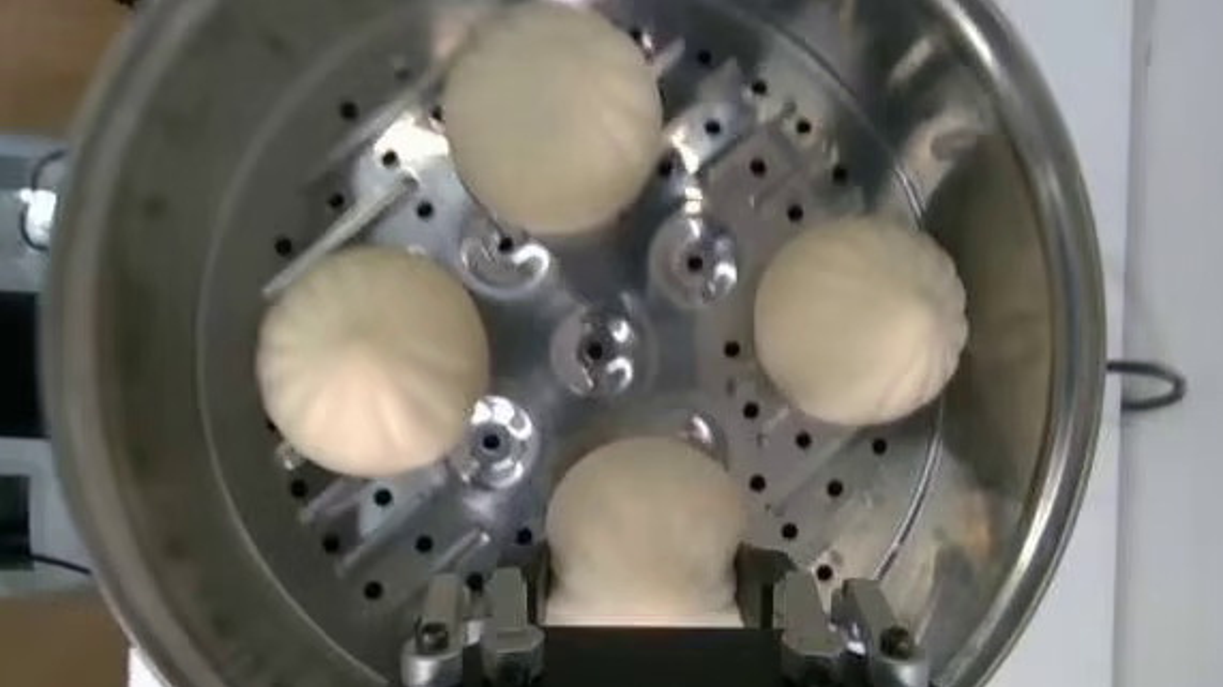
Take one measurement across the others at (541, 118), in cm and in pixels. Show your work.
Physical size ≈ 7.4 cm
Endpoints: (442, 118), (662, 118)
Size in pixels = 662 - 442 = 220 px
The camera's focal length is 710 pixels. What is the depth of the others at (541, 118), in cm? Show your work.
Distance from the camera = focal length * physical size / size in pixels = 710 * 7.4 / 220 = 23.9 cm
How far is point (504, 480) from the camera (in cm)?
26.2
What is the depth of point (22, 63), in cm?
109.4
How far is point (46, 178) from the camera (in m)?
0.877
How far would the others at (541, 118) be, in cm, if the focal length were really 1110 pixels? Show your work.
Distance from the camera = focal length * physical size / size in pixels = 1110 * 7.4 / 220 = 37.3 cm
